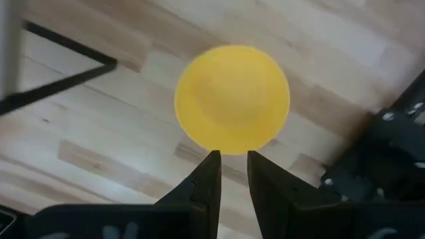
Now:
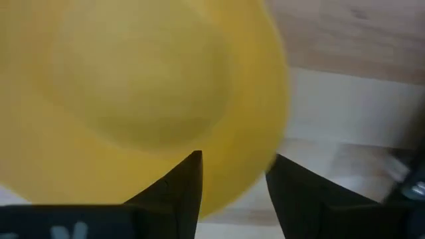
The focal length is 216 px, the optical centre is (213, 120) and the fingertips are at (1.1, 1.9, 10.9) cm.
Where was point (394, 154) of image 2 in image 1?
[323, 166]
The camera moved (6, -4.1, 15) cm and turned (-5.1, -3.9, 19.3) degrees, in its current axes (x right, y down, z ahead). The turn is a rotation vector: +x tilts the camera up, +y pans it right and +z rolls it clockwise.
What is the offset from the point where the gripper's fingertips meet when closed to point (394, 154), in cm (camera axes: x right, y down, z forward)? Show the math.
Match in image 1: (323, 166)
Lens distortion: small
Without the rotation = (323, 166) rotated by (5.1, 3.9, -19.3) degrees = (347, 106)
Shift in y = 106 - 154 = -48 px
Pixels from centre = 106 - 120 = -14 px
Depth = (focal length * move down - pixels from centre * move ahead) / shift = (216 * (-4.1) - (-14) * 15) / (-48) = (-885.6 - (-210)) / (-48) = -675.6 / (-48) = 14.1 cm
Right of the camera ≈ 12.0 cm
Down from the camera ≈ 2.3 cm
Offset = (right, down, depth) - fingertips = (12.0, 2.3, 14.1) - (1.1, 1.9, 10.9) = (10.9, 0.4, 3.2) cm
Between the fingers? no
